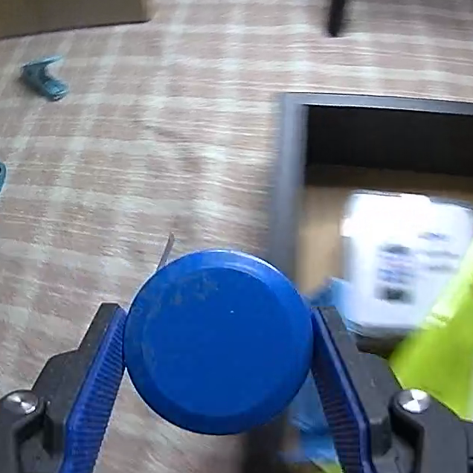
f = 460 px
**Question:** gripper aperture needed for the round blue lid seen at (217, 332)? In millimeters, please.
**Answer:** 47mm

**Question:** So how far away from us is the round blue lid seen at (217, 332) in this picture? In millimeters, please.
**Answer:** 108mm

